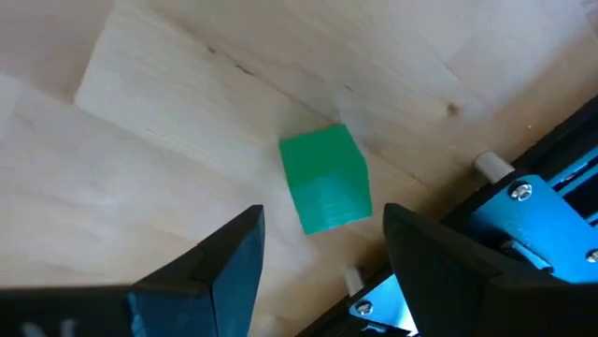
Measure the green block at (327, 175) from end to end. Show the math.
Physical size ≈ 4.1 cm
Edges: (315, 132), (342, 224)
Size in pixels = √((342 − 315)² + (224 − 132)²) = 96 px
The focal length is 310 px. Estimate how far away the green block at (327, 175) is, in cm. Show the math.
Depth = focal length × physical size / size in pixels = 310 × 4.1 / 96 = 13.2 cm
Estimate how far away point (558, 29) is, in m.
0.128
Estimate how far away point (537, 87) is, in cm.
14.4
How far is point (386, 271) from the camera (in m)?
0.184
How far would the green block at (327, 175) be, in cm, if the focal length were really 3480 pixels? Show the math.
Depth = focal length × physical size / size in pixels = 3480 × 4.1 / 96 = 148.6 cm
